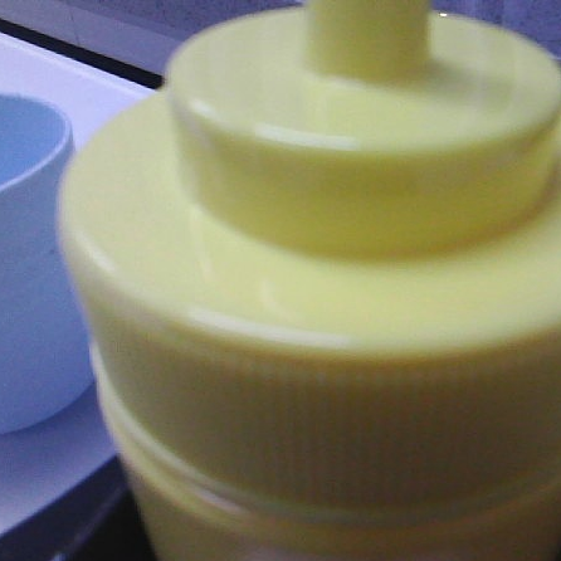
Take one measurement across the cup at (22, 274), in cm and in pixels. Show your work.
True size ≈ 9.8 cm
Endpoints: (22, 97), (22, 427)
Apparent size = 427 − 97 = 330 px
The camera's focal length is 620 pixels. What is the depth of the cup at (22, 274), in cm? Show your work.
Depth = focal length × true size ÷ apparent size = 620 × 9.8 ÷ 330 = 18.4 cm
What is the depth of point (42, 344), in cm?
17.5
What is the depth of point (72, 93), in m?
0.51
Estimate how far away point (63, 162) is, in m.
0.16
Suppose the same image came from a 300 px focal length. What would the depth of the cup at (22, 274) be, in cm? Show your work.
Depth = focal length × true size ÷ apparent size = 300 × 9.8 ÷ 330 = 8.9 cm
